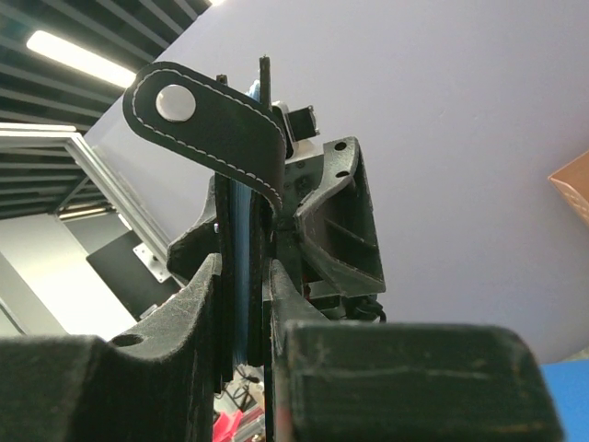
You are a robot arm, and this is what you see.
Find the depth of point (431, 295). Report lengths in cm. 75.3
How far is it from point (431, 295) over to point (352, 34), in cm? 48.7
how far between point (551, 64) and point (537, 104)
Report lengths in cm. 6.2
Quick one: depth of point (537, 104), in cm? 66.9
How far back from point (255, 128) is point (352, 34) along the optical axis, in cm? 59.2
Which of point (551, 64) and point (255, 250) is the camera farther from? point (551, 64)
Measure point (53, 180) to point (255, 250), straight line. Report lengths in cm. 426.8
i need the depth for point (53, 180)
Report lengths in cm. 368.3
